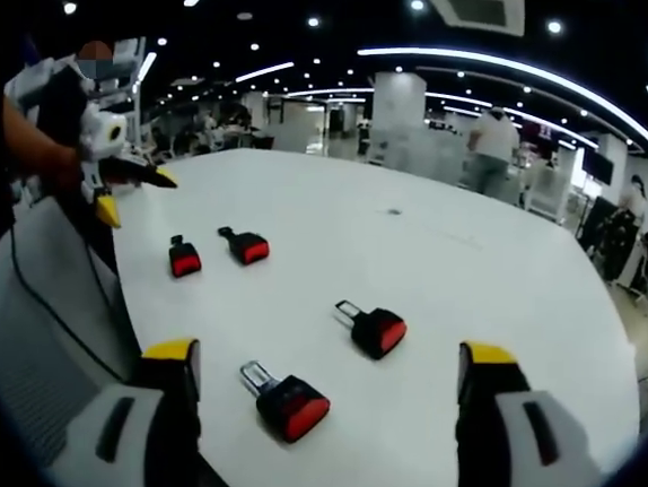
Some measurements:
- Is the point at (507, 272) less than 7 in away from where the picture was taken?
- no
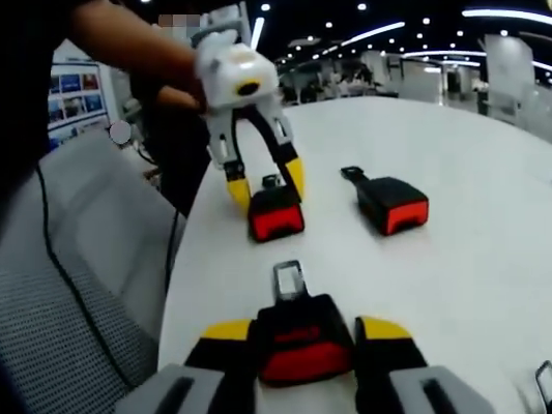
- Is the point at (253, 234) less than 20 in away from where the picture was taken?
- yes
